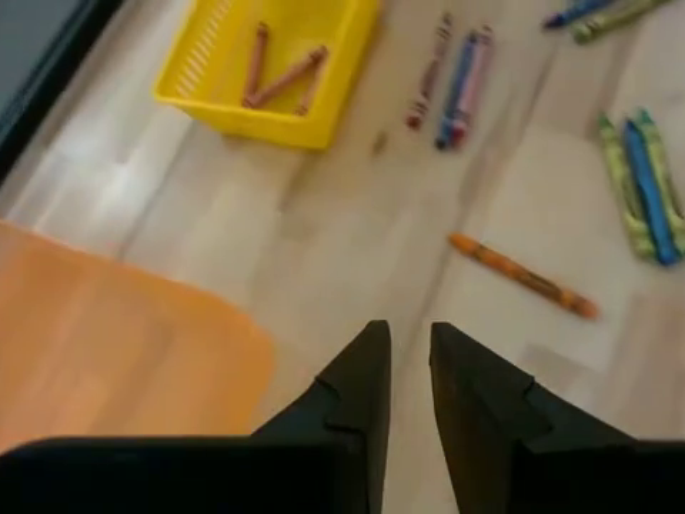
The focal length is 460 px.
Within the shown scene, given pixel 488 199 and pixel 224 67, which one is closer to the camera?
pixel 488 199

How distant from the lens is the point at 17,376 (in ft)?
1.065

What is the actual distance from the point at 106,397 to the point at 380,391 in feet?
0.945

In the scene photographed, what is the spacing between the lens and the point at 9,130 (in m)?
0.377

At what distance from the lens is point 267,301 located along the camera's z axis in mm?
294

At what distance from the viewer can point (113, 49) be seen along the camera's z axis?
400mm

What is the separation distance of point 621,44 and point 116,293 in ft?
1.223

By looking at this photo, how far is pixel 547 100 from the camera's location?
0.287 metres

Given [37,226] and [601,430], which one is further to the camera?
[37,226]

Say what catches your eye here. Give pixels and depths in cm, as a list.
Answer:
- yellow bin (270, 63): 34.8 cm
- single orange crayon (523, 276): 25.4 cm

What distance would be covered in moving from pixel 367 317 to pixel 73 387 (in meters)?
0.201

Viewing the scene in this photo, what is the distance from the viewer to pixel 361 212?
11.67 inches

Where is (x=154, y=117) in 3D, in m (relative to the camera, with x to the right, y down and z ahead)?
(-0.144, -0.107, 0.365)

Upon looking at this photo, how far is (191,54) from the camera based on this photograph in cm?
31.3

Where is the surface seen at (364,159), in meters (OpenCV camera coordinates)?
(0.015, -0.065, 0.307)

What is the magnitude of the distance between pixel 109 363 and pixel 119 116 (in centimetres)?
19.3

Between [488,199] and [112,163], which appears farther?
[112,163]

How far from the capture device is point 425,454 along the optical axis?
9.61 inches
